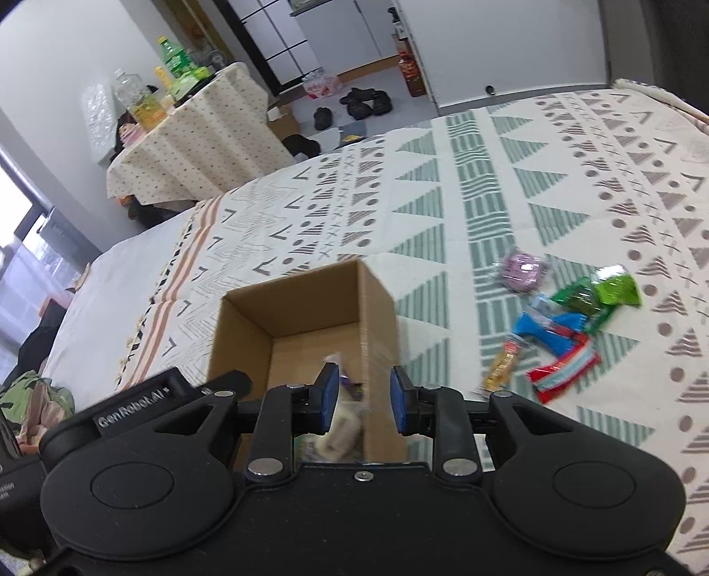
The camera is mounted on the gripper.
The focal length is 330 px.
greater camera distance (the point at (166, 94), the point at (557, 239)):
point at (166, 94)
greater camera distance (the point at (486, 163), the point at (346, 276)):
point at (486, 163)
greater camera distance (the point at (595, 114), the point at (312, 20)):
point at (312, 20)
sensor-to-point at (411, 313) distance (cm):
33.0
